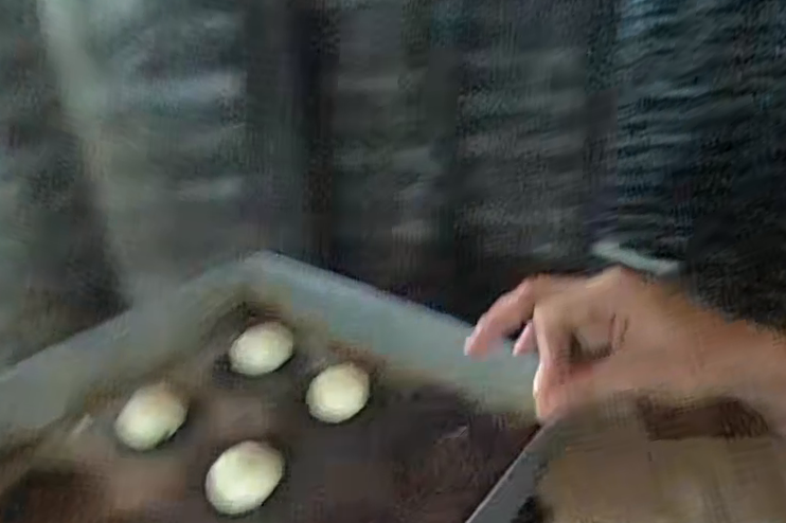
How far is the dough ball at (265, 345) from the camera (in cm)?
70.3
